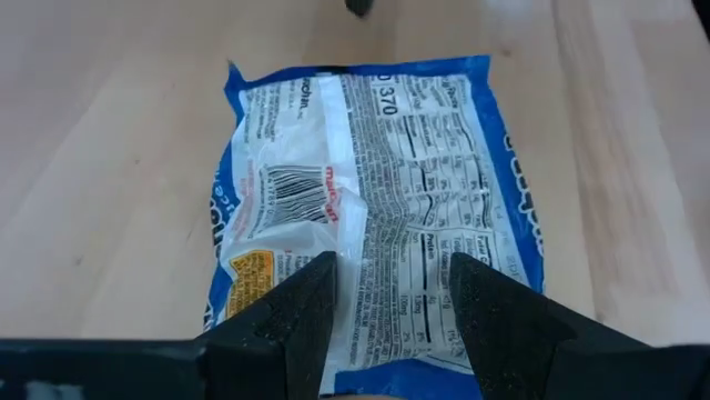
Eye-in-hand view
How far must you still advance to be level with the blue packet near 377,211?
Around 1.8 cm to go.

